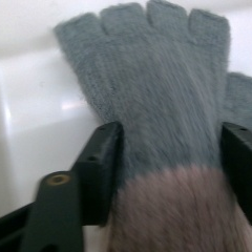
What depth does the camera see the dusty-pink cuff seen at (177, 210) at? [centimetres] 7.9 cm
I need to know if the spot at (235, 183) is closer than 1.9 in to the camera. no
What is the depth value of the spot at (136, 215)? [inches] 3.2 in
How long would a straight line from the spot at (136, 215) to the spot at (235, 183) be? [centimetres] 3.9 cm
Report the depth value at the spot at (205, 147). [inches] 3.5 in
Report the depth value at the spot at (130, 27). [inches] 4.4 in
